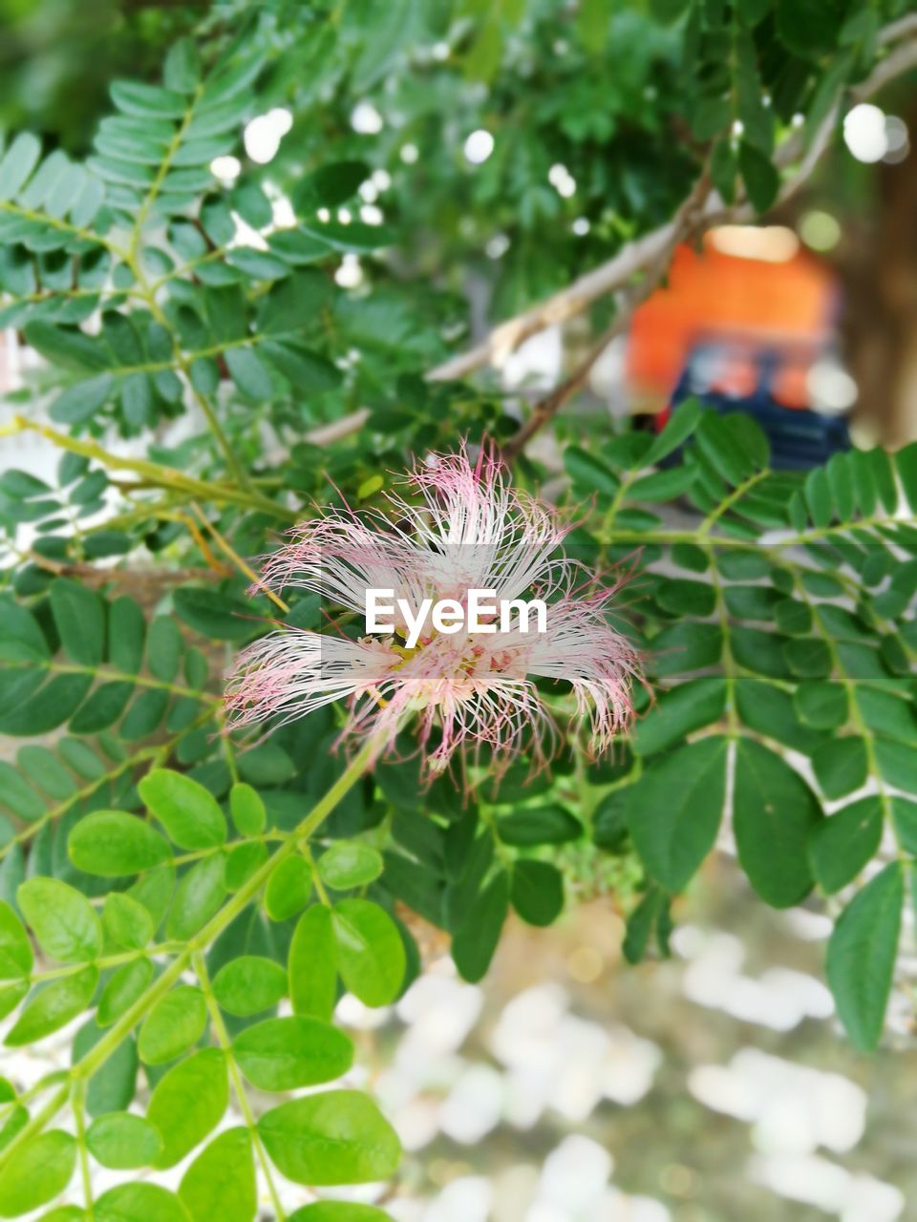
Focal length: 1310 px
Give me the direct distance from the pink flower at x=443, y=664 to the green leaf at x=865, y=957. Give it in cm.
8.2 centimeters

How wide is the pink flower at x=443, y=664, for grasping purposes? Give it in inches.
2.1 inches

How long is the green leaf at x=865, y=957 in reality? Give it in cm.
2.7 centimeters

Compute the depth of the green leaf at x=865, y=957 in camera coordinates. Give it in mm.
199 millimeters

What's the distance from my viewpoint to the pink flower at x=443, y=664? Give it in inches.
6.9 inches

